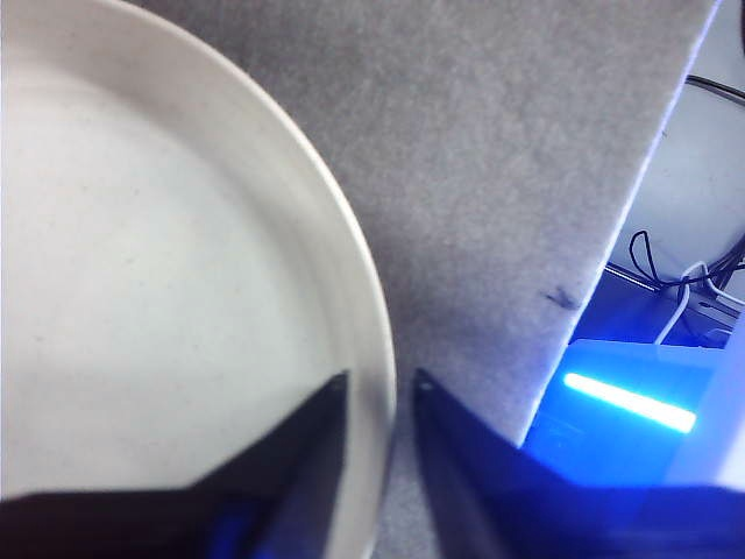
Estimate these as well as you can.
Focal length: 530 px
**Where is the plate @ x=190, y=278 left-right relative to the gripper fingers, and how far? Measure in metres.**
0.053 metres left

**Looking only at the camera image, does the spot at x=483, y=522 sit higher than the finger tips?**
no

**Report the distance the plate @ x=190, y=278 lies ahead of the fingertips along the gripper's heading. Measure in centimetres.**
2.2 centimetres

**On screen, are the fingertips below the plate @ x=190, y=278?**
yes

